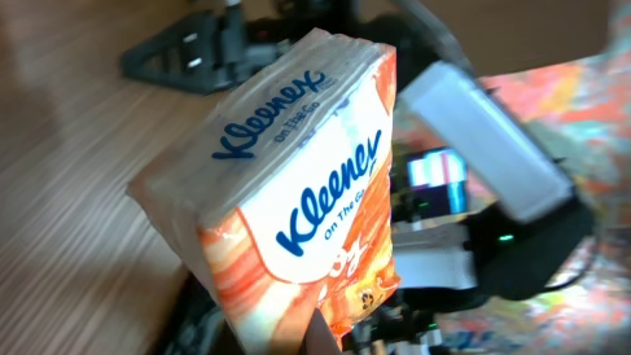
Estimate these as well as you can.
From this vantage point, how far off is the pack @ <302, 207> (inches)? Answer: approximately 2.9 in
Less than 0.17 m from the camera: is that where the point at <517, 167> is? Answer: no
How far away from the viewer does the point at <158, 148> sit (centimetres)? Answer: approximately 51.6 cm
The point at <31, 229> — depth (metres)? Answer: approximately 0.336 m
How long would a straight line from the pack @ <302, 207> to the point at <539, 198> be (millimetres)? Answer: approximately 396 mm
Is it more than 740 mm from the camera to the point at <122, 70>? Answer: no
